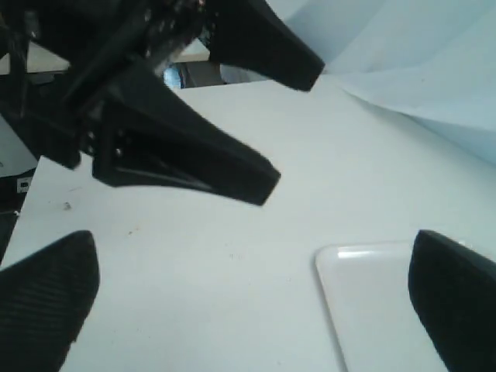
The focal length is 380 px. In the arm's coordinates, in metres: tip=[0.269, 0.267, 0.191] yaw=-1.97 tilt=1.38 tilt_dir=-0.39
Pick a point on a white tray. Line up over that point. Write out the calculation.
White tray: at (383, 337)
Where the gripper would land: below the image
Offset right in the image: about 0.127 m
Offset up in the image: about 0.142 m
Image right, in the arm's axes = (cos(yaw), sin(yaw)) = (cos(-1.97), sin(-1.97)) = (-0.389, -0.921)
Image up, in the arm's axes = (-sin(yaw), cos(yaw)) = (0.921, -0.389)
Move = offset right * image right + offset up * image up = 0.127 * (-0.389, -0.921) + 0.142 * (0.921, -0.389) = (0.081, -0.172) m
Goal = tip + move = (0.269, 0.267) + (0.081, -0.172) = (0.350, 0.095) m
Length of the move = sqrt(0.081^2 + (-0.172)^2) = 0.190 m
Lined up before the move (within 0.02 m)? 0.190 >= 0.02, so no
